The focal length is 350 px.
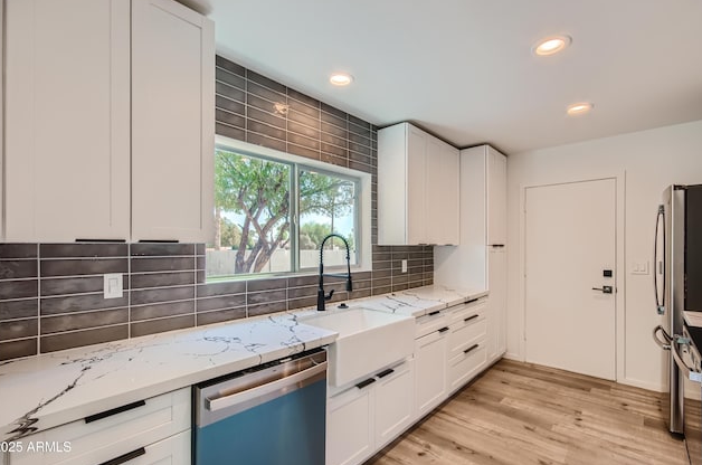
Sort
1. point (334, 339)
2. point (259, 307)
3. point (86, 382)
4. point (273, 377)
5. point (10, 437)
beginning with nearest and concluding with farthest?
point (10, 437) < point (86, 382) < point (273, 377) < point (334, 339) < point (259, 307)

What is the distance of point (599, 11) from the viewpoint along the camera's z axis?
1.58 meters

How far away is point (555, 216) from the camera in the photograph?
3.77 metres

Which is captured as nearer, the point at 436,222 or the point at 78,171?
the point at 78,171

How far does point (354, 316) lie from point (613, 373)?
2775 millimetres

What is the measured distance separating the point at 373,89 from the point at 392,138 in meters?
0.71

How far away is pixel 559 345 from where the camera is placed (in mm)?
3739

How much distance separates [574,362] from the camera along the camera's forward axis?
12.0 ft

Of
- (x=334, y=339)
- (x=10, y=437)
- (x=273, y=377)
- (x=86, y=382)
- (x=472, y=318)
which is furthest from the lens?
(x=472, y=318)

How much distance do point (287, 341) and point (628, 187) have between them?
354 cm

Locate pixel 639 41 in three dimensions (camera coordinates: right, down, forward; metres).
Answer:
(1.49, -0.99, 1.81)

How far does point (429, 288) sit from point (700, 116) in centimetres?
271

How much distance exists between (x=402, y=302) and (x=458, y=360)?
0.77m

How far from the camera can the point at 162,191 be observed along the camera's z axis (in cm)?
149

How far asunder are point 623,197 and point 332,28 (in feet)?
10.7

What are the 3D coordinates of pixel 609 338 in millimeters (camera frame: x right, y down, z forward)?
(2540, 1037, 3441)

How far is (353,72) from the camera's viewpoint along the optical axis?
216 centimetres

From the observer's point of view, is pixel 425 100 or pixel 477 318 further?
pixel 477 318

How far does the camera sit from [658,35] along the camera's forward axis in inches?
69.0

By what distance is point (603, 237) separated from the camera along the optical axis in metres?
3.48

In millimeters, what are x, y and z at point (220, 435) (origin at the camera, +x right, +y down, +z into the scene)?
(-483, 753, 1298)

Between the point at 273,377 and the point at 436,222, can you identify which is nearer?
the point at 273,377

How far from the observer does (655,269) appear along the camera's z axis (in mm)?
2708
